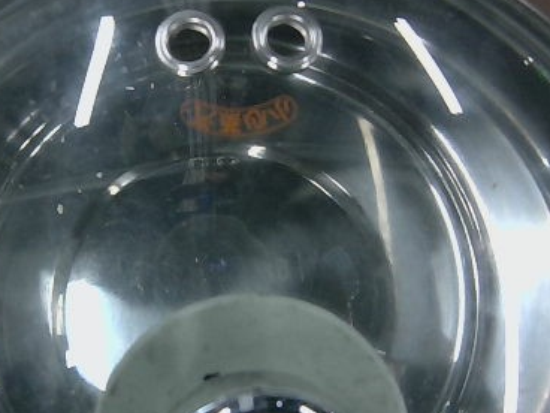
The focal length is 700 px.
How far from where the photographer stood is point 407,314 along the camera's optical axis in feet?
0.877

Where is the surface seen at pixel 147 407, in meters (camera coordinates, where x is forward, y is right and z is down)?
(0.141, -0.026, 0.042)

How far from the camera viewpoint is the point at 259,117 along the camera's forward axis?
23.7 cm

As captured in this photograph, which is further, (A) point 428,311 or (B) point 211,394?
(A) point 428,311

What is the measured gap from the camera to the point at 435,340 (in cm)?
26.6

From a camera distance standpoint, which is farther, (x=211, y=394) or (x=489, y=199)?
(x=489, y=199)

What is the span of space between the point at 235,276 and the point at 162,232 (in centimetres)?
3.2

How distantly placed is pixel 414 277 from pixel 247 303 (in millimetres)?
129

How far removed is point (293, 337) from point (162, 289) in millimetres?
122

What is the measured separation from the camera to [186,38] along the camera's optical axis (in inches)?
7.71

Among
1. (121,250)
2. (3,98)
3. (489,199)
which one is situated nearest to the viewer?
(3,98)

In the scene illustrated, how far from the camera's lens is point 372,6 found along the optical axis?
185 mm

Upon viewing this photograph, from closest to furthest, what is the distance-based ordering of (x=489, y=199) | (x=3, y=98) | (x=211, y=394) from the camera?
(x=211, y=394), (x=3, y=98), (x=489, y=199)

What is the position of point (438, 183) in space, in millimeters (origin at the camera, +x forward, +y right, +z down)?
(246, 55, -8)

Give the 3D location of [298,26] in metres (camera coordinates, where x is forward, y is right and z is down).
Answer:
(0.194, 0.006, -0.049)

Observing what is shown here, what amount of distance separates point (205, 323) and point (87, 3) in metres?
0.087

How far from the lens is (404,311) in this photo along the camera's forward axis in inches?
10.52

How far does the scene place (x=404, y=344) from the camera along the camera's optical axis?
26.9cm

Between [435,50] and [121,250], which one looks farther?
[121,250]

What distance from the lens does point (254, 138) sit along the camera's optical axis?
9.68 inches

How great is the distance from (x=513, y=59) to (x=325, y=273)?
4.37 inches

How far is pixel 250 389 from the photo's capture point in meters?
0.129

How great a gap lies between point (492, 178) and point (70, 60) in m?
0.130
